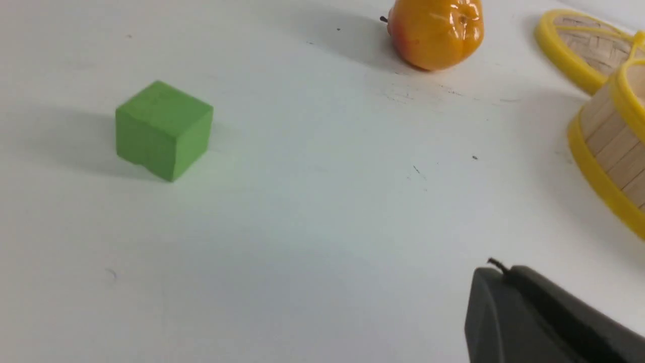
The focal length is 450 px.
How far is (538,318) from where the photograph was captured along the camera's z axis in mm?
92

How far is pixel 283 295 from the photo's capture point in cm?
22.6

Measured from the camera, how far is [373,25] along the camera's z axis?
0.452 metres

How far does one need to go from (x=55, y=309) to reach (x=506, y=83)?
1.401ft

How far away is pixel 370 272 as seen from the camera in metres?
0.251

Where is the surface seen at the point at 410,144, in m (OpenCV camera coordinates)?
(0.064, -0.032, 0.340)

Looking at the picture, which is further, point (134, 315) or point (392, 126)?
point (392, 126)

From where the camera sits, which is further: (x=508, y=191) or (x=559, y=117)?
(x=559, y=117)

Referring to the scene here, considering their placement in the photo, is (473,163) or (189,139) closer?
(189,139)

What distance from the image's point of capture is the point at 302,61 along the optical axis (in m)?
0.373

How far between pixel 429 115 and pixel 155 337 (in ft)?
0.885

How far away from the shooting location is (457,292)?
0.260m

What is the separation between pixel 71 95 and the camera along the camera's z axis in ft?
0.888

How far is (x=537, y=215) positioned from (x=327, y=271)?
179mm

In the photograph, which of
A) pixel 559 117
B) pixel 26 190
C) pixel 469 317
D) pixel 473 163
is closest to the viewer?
pixel 469 317

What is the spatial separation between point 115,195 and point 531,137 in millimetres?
337

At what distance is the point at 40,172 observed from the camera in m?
0.229

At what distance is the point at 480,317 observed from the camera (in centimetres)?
10.5

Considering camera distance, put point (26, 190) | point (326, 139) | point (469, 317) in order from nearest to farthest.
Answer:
point (469, 317) < point (26, 190) < point (326, 139)

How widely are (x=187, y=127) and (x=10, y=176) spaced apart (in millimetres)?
87

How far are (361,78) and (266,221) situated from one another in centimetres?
18.0

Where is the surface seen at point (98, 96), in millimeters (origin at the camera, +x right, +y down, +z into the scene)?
(-137, -55, 277)

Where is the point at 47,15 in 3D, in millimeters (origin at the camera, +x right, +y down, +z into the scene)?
(-189, -117, 310)
